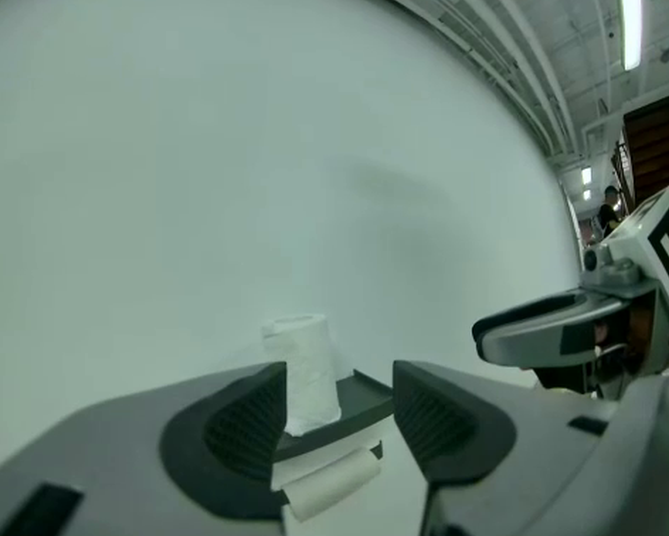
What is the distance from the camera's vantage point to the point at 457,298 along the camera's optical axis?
0.409 metres

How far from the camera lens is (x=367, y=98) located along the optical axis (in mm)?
383

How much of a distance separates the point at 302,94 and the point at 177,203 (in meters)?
0.278

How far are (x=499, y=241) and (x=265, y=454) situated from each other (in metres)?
0.744

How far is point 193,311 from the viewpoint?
20.3 centimetres

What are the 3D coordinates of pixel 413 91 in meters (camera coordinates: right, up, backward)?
(0.224, 0.505, -0.482)

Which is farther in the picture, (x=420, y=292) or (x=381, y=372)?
(x=420, y=292)

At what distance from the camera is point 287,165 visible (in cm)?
27.7

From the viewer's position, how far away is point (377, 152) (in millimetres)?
364

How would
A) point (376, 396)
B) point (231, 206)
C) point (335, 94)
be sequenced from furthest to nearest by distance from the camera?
point (335, 94)
point (231, 206)
point (376, 396)

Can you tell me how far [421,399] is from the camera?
0.237ft

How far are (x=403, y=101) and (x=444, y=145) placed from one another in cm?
16.2

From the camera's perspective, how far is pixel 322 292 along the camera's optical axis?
0.276 metres

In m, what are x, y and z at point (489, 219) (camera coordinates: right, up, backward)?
(0.467, 0.145, -0.550)

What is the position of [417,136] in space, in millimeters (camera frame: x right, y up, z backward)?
(197, 312, -439)

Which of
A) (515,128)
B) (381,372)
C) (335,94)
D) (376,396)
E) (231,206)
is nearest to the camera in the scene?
(376,396)

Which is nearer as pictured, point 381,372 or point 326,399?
point 326,399

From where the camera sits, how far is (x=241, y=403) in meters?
0.064

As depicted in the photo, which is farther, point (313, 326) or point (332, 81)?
point (332, 81)

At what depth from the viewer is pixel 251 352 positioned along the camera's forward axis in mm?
225

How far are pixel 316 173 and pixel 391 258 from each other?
0.582ft

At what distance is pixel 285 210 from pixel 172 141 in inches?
6.93

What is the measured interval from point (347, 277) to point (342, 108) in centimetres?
31.6
